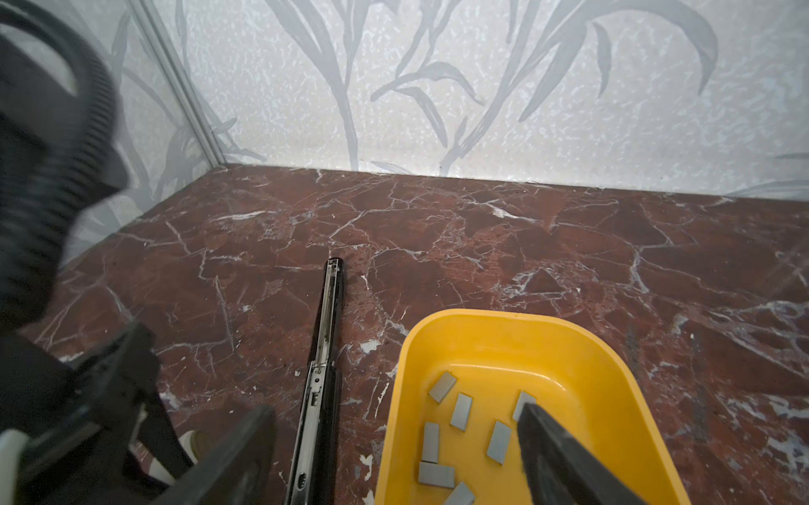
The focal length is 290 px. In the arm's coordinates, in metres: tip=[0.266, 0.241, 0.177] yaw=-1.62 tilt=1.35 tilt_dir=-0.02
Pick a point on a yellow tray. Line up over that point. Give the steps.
Yellow tray: at (504, 337)
Going straight down, the gripper lands: below the picture
Offset right in the picture ≈ 0.085 m
Offset up in the picture ≈ 0.111 m
Picture right, in the arm's axes = (cos(yaw), sin(yaw)) = (cos(-1.62), sin(-1.62)) = (-0.049, -0.999)
Picture up, in the arm's axes = (-sin(yaw), cos(yaw)) = (0.999, -0.049)
Move = offset right × picture right + offset up × picture up = 0.085 × (-0.049, -0.999) + 0.111 × (0.999, -0.049) = (0.107, -0.090) m
Target = tip + move = (0.266, 0.241) + (0.107, -0.090) = (0.373, 0.151) m
Length of the move = √(0.107² + (-0.090)²) = 0.140 m
Lined up before the move (within 0.02 m)? 0.140 ≥ 0.02, so no
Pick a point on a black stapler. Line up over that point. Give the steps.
Black stapler: at (325, 333)
Going straight down, the gripper lands: below the picture
Offset right in the picture ≈ -0.087 m
Offset up in the picture ≈ 0.140 m
Picture right, in the arm's axes = (cos(yaw), sin(yaw)) = (cos(-1.62), sin(-1.62)) = (-0.049, -0.999)
Picture up, in the arm's axes = (-sin(yaw), cos(yaw)) = (0.999, -0.049)
Move = offset right × picture right + offset up × picture up = -0.087 × (-0.049, -0.999) + 0.140 × (0.999, -0.049) = (0.144, 0.080) m
Target = tip + move = (0.266, 0.241) + (0.144, 0.080) = (0.410, 0.321) m
Length of the move = √(0.144² + 0.080²) = 0.165 m
Lined up before the move (within 0.02 m)? 0.165 ≥ 0.02, so no
